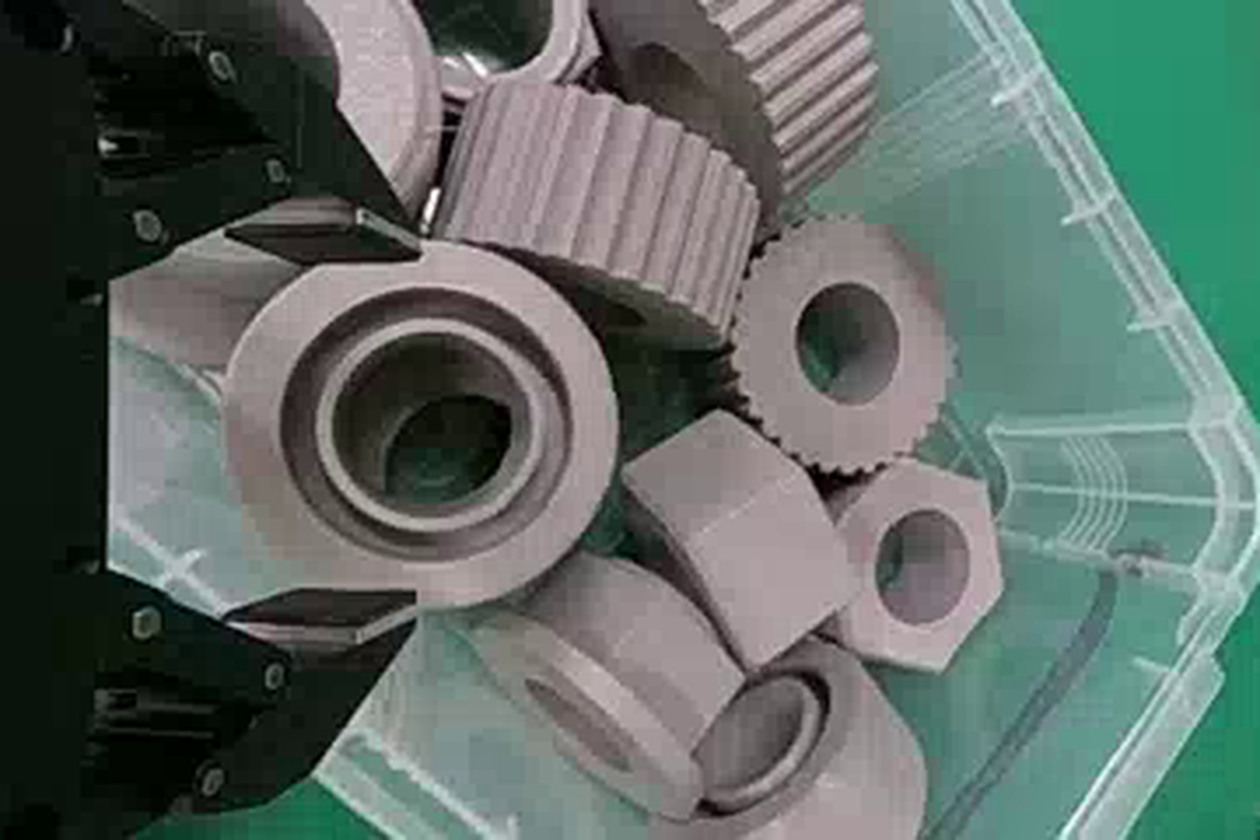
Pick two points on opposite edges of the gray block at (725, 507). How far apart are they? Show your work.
Physical size: about 8.5 cm
Endpoints: (670, 438), (818, 625)
Apparent size = sqrt((818 - 670)^2 + (625 - 438)^2) = 238 px
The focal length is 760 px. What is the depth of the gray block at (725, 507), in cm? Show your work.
Depth = focal length * physical size / apparent size = 760 * 8.5 / 238 = 27.1 cm
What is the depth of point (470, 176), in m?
0.221
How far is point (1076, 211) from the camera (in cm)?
25.7
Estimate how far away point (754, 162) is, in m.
0.261
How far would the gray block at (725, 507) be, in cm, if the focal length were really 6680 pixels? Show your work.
Depth = focal length * physical size / apparent size = 6680 * 8.5 / 238 = 238.6 cm
